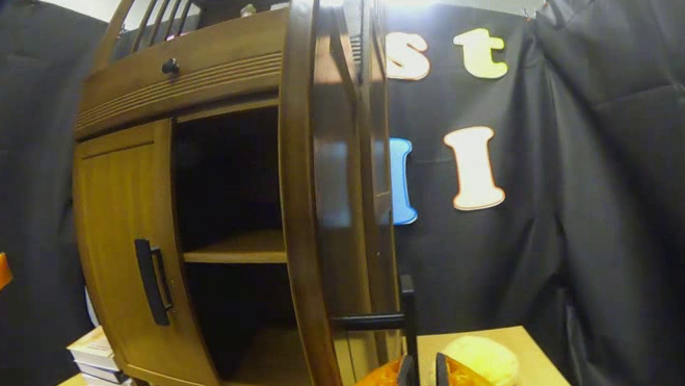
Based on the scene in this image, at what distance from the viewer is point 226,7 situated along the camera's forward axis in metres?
0.755

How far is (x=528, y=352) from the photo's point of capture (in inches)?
24.24

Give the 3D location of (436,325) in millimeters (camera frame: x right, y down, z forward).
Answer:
(330, 559, 1115)

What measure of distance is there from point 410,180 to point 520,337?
0.693 m

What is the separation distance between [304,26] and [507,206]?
1.141 meters

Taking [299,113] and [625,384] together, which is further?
[625,384]

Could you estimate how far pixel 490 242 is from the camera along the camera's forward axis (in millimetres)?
1084

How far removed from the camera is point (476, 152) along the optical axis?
3.649 feet

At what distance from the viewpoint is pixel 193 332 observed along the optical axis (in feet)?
1.430

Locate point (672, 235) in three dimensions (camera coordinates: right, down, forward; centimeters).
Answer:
(66.9, 8.7, 43.1)

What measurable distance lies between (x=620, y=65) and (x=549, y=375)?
877mm

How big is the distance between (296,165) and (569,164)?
1053 millimetres

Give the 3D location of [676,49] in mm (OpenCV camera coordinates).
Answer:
(625, -365, 350)

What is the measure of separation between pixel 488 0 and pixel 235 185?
4.505 ft

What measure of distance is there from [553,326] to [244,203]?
42.44 inches

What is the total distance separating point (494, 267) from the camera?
3.539ft

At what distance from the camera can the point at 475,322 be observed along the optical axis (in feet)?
3.573

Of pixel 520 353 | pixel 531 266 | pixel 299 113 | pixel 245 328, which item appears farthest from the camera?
pixel 531 266

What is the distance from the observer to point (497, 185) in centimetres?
108.9

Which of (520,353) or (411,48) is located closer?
(520,353)

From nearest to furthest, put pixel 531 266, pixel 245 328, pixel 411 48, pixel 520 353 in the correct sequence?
pixel 520 353, pixel 245 328, pixel 531 266, pixel 411 48

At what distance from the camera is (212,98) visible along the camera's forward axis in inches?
16.31

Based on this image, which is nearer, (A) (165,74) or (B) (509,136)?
(A) (165,74)
